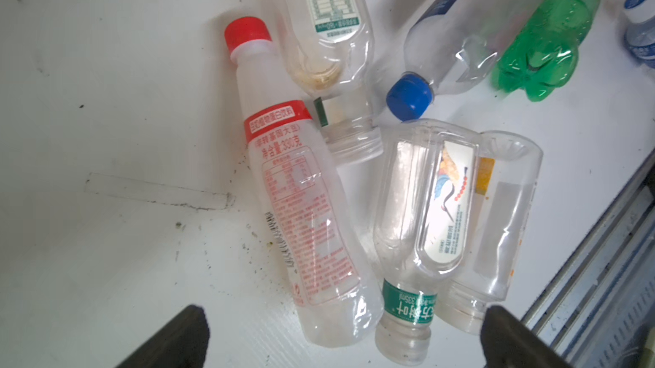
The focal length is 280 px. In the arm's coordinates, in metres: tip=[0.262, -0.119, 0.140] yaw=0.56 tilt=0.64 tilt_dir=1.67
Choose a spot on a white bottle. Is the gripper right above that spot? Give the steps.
White bottle: pixel (334, 283)
Going straight down, the gripper lands at: (306, 265)
Offset right in the image ≈ 0.015 m
Offset up in the image ≈ -0.010 m
Image right, in the arm's axes = (cos(yaw), sin(yaw)) = (cos(0.56), sin(0.56)) = (0.847, 0.531)
Image up, in the arm's axes = (-sin(yaw), cos(yaw)) = (-0.531, 0.847)
Move = offset right × image right + offset up × image up = 0.015 × (0.847, 0.531) + (-0.010) × (-0.531, 0.847) = (0.018, -0.001) m
Goal = tip + move = (0.262, -0.119) + (0.018, -0.001) = (0.280, -0.120) m
Distance to move = √(0.018² + (-0.001)²) = 0.018 m
Lined up (within 0.02 m)? 0.018 < 0.02, so yes
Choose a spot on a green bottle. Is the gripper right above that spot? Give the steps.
Green bottle: pixel (536, 65)
Going straight down, the gripper lands at: (306, 265)
Offset right in the image ≈ 0.197 m
Offset up in the image ≈ 0.140 m
Image right, in the arm's axes = (cos(yaw), sin(yaw)) = (cos(0.56), sin(0.56)) = (0.847, 0.531)
Image up, in the arm's axes = (-sin(yaw), cos(yaw)) = (-0.531, 0.847)
Move = offset right × image right + offset up × image up = 0.197 × (0.847, 0.531) + 0.140 × (-0.531, 0.847) = (0.093, 0.223) m
Goal = tip + move = (0.262, -0.119) + (0.093, 0.223) = (0.355, 0.104) m
Distance to move = √(0.093² + 0.223²) = 0.242 m
Lined up (within 0.02 m)? 0.242 ≥ 0.02, so no
